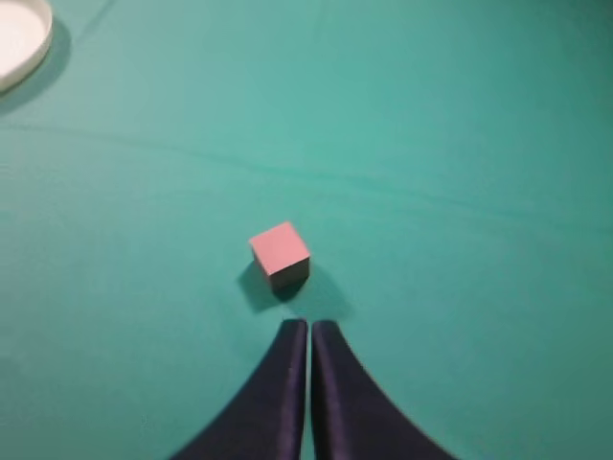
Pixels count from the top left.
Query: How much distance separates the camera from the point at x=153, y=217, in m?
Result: 0.345
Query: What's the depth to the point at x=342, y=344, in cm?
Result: 9.8
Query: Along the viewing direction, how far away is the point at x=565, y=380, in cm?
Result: 27.7
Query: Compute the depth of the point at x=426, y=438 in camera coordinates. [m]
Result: 0.069
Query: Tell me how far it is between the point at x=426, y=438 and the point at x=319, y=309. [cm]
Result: 23.6
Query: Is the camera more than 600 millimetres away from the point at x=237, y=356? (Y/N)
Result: N
